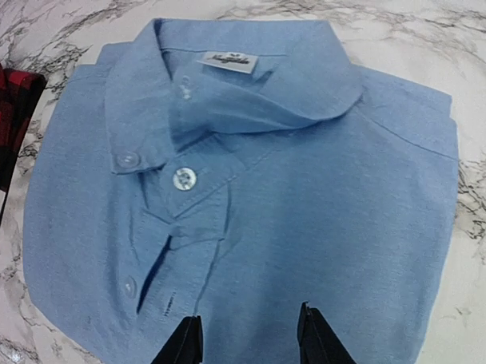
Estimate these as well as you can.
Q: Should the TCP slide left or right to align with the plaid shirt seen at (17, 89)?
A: I'm going with left.
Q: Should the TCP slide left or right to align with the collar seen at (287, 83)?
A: I'm going with right.
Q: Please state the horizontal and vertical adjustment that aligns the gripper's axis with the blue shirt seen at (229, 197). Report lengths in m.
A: In the end effector's frame, pointing the fingers straight at the blue shirt seen at (229, 197) calls for a shift of 0.006 metres to the left and 0.025 metres up.
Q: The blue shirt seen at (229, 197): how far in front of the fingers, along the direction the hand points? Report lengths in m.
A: 0.058 metres from the fingertips.
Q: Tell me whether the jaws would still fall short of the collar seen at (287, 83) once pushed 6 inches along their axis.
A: No.
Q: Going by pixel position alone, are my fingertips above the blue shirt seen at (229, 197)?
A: No.
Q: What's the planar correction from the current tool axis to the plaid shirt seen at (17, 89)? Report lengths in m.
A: Move the gripper 0.229 metres to the left and 0.090 metres up.
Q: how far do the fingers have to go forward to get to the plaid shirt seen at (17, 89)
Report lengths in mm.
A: Estimated 169 millimetres.
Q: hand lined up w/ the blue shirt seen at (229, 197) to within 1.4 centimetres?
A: No.
